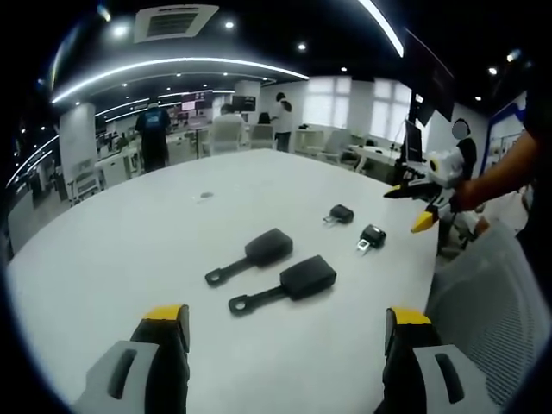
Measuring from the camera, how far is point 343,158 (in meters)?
2.770

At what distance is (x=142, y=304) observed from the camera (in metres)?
0.193

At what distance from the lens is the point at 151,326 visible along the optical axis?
0.064m

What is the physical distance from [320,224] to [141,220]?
17.84 inches

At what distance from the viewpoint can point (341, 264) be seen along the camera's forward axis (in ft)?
1.012

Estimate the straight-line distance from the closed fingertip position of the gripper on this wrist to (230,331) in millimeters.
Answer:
129

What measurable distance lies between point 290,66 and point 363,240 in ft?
19.126

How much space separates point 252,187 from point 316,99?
17.765 feet

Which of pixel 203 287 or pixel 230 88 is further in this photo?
pixel 230 88

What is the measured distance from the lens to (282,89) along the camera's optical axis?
5004 millimetres

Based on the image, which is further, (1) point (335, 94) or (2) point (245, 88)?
(2) point (245, 88)

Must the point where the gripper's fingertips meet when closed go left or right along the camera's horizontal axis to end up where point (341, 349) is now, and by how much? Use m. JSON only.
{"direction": "right", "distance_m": 0.068}

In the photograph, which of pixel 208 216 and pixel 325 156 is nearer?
pixel 208 216

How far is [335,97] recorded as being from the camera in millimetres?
4159

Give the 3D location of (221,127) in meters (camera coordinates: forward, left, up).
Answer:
(1.982, 0.780, 1.190)

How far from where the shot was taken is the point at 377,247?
354mm

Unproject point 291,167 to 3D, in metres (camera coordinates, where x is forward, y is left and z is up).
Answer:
(0.809, -0.038, 0.248)

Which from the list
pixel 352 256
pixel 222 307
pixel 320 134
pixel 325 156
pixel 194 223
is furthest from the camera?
pixel 320 134

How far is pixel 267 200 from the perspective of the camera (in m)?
0.502

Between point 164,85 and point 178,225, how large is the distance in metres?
6.231

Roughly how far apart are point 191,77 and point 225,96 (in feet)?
5.131

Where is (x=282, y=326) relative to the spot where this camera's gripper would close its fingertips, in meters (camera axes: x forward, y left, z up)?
(0.091, 0.005, -0.074)

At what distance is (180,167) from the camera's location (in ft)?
2.549

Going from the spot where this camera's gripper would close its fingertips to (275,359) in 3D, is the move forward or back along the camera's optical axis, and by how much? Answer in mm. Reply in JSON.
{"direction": "forward", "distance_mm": 51}

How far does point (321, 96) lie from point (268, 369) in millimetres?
5861

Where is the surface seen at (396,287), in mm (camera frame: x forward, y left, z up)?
(260, -196, -114)

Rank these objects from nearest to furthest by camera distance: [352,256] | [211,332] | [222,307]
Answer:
[211,332] < [222,307] < [352,256]
